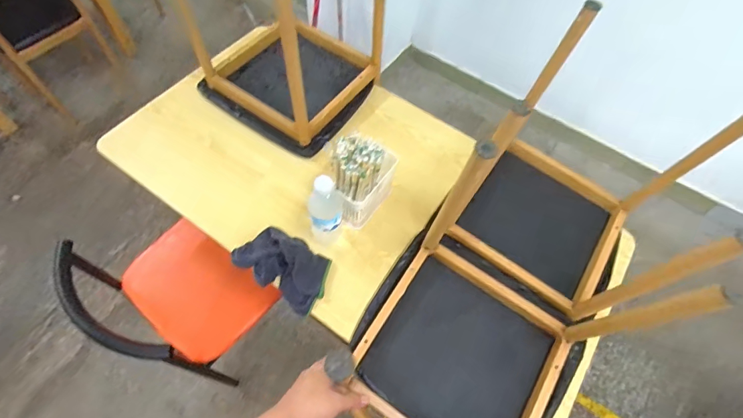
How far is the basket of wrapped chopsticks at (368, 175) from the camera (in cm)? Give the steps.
Edge pixels: (358, 133), (358, 229)
True size ≈ 19.7 cm
Apparent size = 229 − 133 = 96 px
Focal length ≈ 390 px
Distance = focal length × true size / apparent size = 390 × 19.7 / 96 = 80.0 cm
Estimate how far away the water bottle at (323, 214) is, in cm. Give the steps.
Edge pixels: (325, 174), (325, 244)
True size ≈ 14.1 cm
Apparent size = 244 − 174 = 70 px
Distance = focal length × true size / apparent size = 390 × 14.1 / 70 = 78.6 cm
